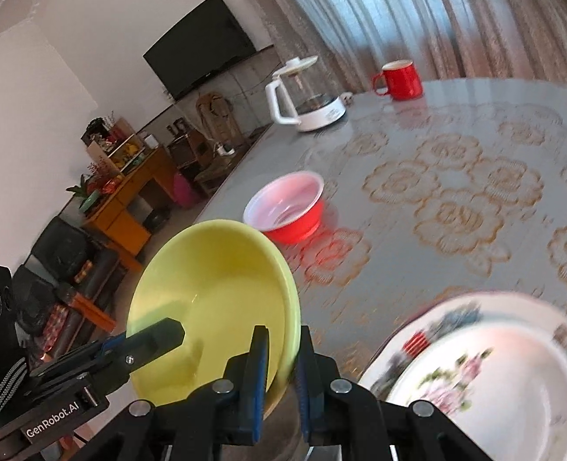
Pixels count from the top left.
Tell me how far into the scene the point at 79,114 sits, measured from the camera. Report lengths in m. Number only. 2.34
Tell me the distance from the camera to the point at 64,289. Report lengths in m. Number only. 1.81
the point at 358,95 further than 0.4 m from cam
Reply YES or NO. YES
For this image, is the camera closer to the point at 78,264 or not, when compared with the point at 238,38? Reply YES or NO. NO
